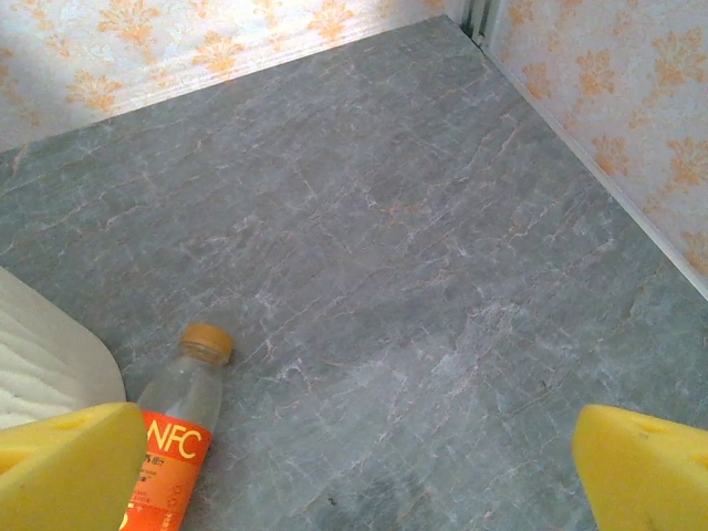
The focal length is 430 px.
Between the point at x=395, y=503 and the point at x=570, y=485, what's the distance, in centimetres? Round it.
13 cm.

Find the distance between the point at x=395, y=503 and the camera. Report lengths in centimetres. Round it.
31 cm.

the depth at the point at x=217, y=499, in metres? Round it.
0.31 m.

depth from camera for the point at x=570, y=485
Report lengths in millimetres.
309 mm.

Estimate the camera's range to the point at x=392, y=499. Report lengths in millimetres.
309 mm.

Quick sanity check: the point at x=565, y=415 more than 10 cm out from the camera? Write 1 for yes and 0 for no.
1

